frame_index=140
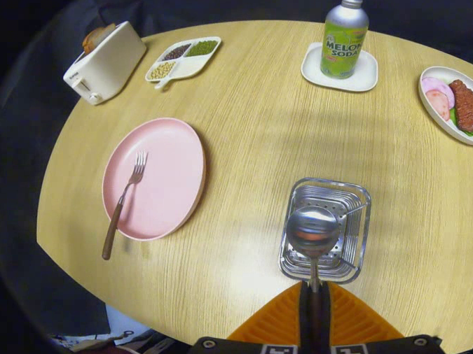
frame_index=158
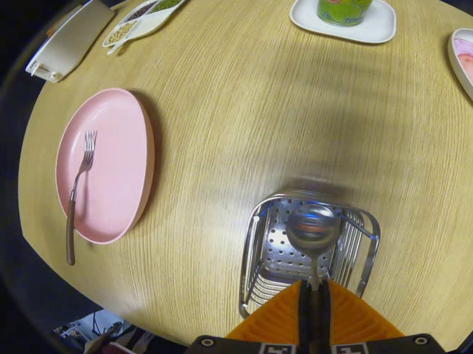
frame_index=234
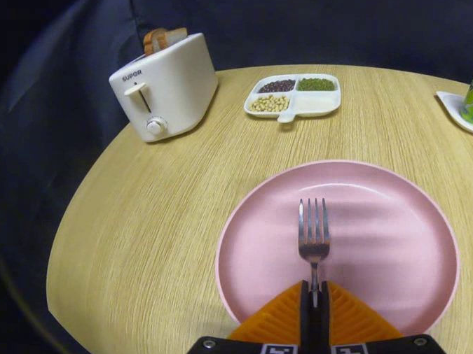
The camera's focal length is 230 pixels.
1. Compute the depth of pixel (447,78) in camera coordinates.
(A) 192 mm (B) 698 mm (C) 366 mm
C
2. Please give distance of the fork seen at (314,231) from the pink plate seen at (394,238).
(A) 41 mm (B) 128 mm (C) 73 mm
C
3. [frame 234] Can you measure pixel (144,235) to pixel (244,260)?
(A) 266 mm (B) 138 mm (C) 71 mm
B
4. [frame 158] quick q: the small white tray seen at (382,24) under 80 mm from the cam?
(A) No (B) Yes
A
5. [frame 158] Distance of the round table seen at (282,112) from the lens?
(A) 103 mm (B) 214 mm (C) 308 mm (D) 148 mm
B
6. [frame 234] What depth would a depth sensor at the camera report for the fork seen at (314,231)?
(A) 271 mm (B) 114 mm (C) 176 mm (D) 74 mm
C
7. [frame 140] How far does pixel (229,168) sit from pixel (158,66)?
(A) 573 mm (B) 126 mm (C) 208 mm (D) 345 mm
D
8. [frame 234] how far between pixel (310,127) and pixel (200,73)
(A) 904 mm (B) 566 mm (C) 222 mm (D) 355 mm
C
